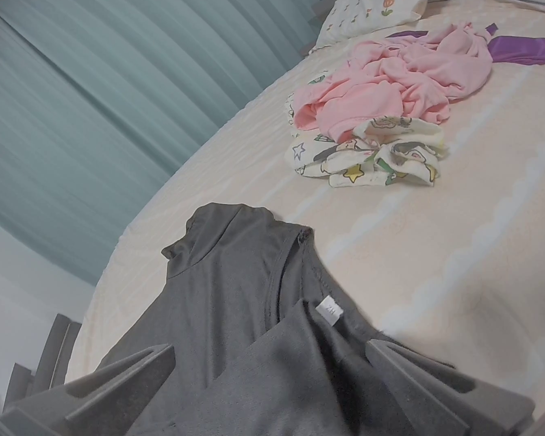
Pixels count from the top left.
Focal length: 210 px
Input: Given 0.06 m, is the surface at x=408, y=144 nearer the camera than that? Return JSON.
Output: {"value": false}
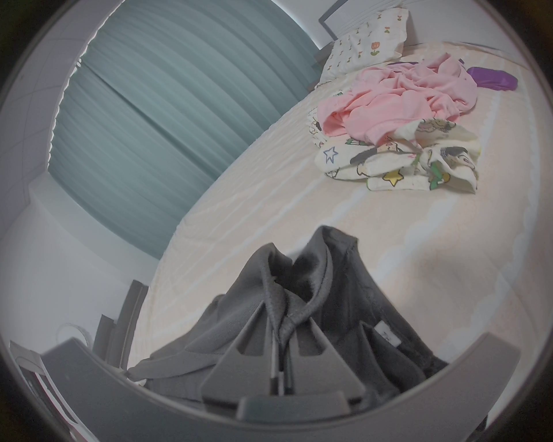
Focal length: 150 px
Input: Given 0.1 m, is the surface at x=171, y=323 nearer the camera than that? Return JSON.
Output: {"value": false}
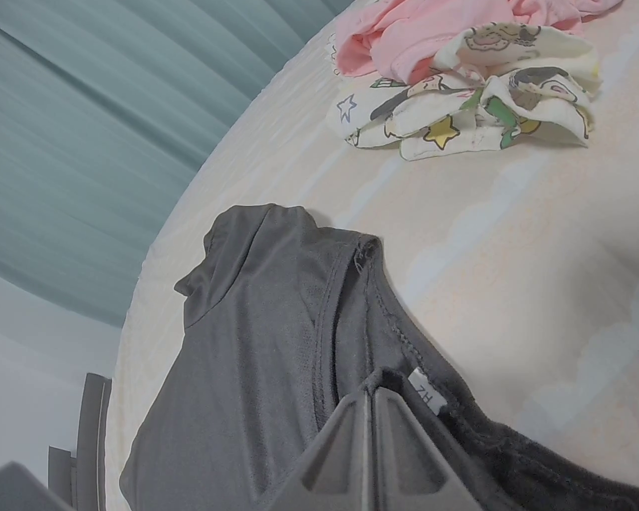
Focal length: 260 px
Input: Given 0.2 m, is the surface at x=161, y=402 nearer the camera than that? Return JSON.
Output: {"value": false}
